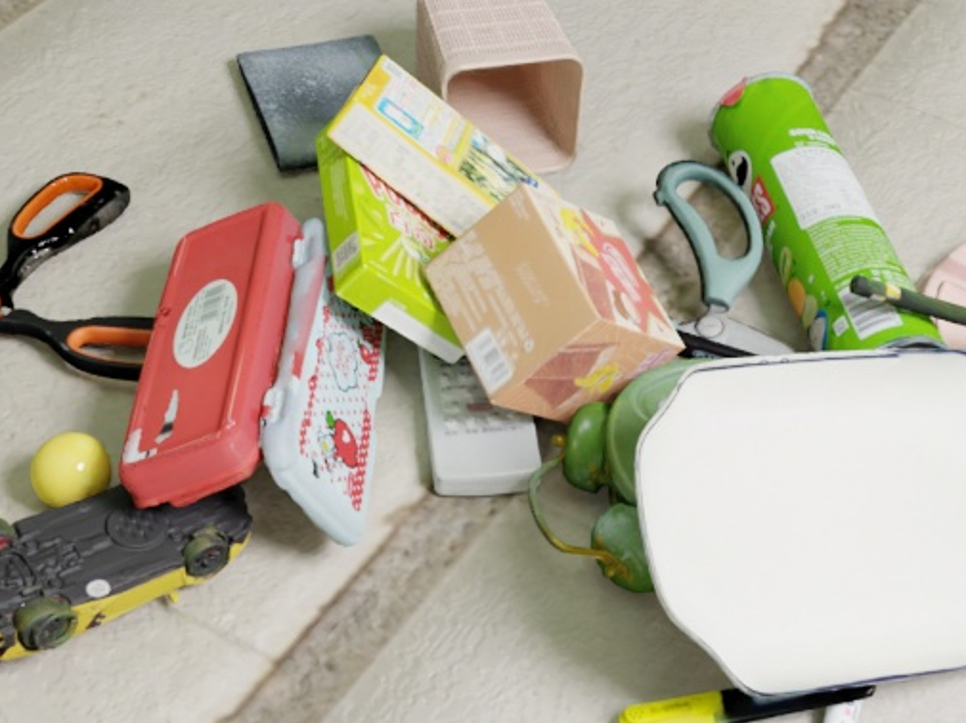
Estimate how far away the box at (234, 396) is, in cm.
92.9
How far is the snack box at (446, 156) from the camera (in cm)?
102.4
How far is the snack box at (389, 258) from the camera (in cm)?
98.8
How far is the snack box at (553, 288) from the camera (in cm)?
94.0
